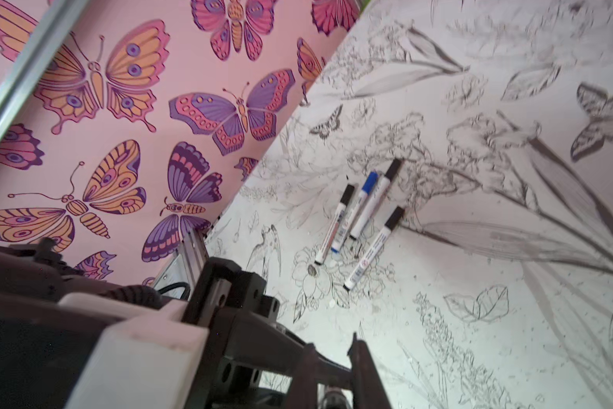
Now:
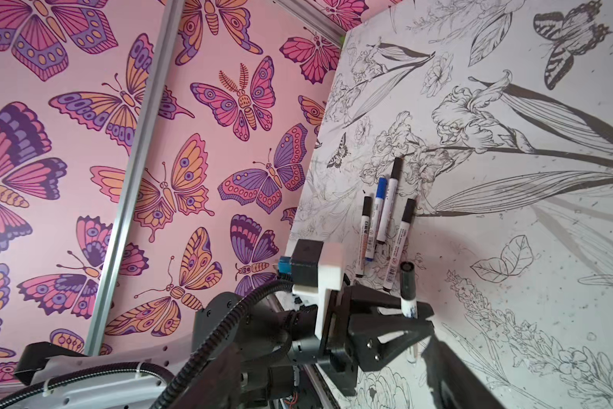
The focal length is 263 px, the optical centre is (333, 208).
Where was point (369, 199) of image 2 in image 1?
[352, 188]
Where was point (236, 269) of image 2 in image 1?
[164, 204]
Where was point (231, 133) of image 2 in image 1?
[207, 42]
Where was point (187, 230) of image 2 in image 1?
[112, 136]
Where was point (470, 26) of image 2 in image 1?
[514, 59]
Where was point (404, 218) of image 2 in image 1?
[387, 224]
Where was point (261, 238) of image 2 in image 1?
[205, 178]
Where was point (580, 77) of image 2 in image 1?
[604, 162]
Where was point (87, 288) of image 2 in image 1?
out of view
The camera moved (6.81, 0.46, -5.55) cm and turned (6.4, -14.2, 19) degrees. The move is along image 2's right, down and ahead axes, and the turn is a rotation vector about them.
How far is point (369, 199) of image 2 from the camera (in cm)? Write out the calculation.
Match in image 1: (352, 188)
Lens distortion: small
With the camera's turn undone = (352, 188) rotated by (-6.4, 14.2, -19) degrees = (416, 200)
Shift in x = 416 − 369 = 47 px
Pixels from centre = 416 − 333 = 83 px
Depth = (focal length × move right − pixels from centre × move ahead) / shift = (263 × 6.81 − 83 × (-5.55)) / 47 = (1791.03 − (-460.65)) / 47 = 2251.68 / 47 = 47.9 cm
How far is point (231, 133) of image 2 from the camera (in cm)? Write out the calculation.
Match in image 1: (207, 42)
Lens distortion: small, but non-square pixels can throw off triangulation
Estimated depth ≈ 68.3 cm
